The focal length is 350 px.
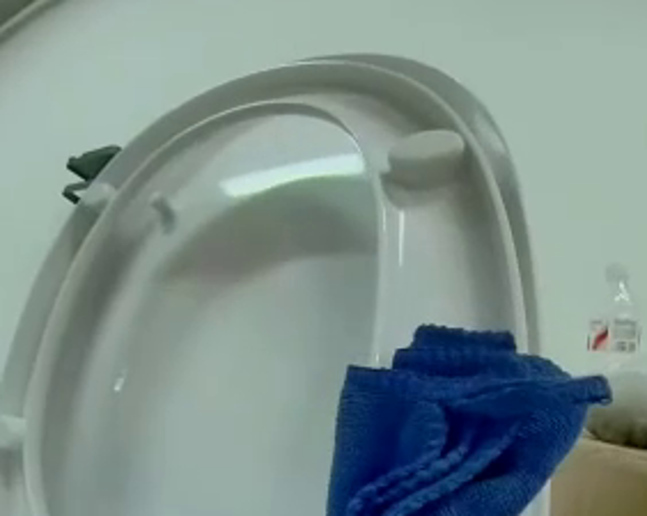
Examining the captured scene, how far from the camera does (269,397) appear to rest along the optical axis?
21.6 centimetres

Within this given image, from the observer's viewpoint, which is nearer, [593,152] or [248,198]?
[248,198]

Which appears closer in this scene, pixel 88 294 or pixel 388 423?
pixel 388 423

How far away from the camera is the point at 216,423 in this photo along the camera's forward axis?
0.718ft

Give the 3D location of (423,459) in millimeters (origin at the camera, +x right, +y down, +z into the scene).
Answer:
(27, 55, 81)

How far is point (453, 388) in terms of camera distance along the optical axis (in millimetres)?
89

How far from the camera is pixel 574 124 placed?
0.613 metres

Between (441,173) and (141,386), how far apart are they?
267 millimetres

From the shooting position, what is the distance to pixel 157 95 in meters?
0.954

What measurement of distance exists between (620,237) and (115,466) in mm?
735

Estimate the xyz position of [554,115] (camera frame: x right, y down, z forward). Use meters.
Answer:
(0.447, -0.322, 0.632)

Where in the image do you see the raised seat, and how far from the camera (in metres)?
(129, 335), 0.291 metres

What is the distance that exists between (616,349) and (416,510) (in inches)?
17.88

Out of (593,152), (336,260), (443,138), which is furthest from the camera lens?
(593,152)

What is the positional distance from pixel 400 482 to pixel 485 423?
3.0 centimetres

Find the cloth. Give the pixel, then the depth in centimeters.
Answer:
[439, 448], 8.1 centimeters

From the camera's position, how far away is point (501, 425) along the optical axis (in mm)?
79

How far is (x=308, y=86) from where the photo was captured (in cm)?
28.9

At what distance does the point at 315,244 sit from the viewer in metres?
0.274
